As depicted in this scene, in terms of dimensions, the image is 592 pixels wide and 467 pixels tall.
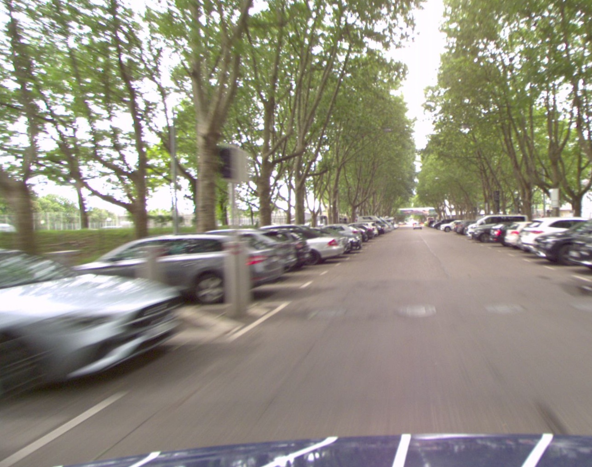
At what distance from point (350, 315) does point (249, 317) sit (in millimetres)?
1782

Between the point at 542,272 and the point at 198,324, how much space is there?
26.0ft

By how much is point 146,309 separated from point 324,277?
8.08 meters

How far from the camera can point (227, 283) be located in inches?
298

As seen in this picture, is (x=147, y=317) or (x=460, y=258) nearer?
(x=147, y=317)

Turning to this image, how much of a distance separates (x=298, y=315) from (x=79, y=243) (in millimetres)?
23098

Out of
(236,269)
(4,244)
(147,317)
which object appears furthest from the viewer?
(4,244)

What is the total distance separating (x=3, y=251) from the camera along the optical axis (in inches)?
919

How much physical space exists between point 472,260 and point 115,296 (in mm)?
10100

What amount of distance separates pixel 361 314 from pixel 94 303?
13.3 ft

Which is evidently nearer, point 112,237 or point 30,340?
point 30,340

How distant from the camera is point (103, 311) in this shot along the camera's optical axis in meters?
5.16

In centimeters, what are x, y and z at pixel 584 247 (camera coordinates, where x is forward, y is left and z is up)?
(964, -771, -39)

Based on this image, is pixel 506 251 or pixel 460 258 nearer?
pixel 460 258

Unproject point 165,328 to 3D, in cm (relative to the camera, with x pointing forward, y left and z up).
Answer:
(573, 145, -115)

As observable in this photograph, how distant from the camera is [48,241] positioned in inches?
1054

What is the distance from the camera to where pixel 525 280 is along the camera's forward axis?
27.6ft

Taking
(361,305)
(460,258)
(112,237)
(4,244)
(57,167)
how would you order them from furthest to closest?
(57,167) → (112,237) → (4,244) → (460,258) → (361,305)

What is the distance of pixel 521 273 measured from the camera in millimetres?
9249

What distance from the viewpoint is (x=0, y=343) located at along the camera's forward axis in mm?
5024

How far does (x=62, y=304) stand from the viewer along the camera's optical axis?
522 cm

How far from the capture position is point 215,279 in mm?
9223

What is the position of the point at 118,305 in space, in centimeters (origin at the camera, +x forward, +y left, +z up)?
(536, 183, -79)
